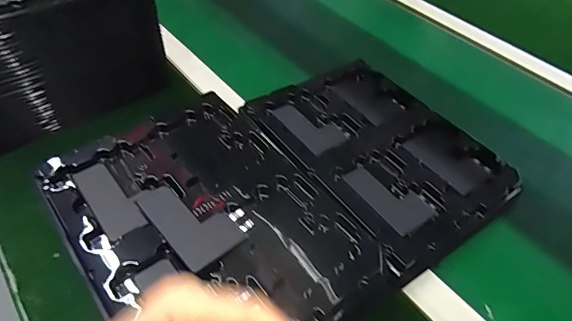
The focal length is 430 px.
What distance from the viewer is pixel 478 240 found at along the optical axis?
47.8 cm

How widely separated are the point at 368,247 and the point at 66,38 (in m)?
0.415

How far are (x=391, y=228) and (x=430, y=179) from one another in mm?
87

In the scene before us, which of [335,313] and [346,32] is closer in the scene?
[335,313]

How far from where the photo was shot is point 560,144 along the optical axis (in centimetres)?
57.8

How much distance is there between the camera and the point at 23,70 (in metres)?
0.490

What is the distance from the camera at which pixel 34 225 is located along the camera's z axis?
45.7 centimetres

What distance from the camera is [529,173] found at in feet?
1.731

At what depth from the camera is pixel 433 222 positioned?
1.432 feet

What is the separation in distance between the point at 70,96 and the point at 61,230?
202 millimetres

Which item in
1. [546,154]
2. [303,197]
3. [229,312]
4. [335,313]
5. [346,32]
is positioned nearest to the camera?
[229,312]

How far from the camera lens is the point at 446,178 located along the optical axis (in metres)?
0.484

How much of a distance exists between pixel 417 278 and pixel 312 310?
0.148 metres

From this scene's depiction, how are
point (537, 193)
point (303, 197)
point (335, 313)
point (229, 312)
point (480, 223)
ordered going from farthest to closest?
point (537, 193) > point (480, 223) > point (303, 197) > point (335, 313) > point (229, 312)

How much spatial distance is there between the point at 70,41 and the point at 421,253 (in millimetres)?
460

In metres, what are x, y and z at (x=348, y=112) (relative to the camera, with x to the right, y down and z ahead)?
(0.080, -0.062, 0.549)

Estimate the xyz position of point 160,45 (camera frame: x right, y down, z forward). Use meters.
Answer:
(-0.171, -0.157, 0.580)

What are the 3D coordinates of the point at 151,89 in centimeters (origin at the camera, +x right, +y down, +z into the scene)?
(-19.2, -10.1, 60.6)

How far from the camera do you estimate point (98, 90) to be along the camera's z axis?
1.851 feet

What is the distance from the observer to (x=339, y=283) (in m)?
0.347

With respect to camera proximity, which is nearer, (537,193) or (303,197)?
(303,197)

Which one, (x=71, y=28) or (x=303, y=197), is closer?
(x=303, y=197)

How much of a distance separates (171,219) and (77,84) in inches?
10.88
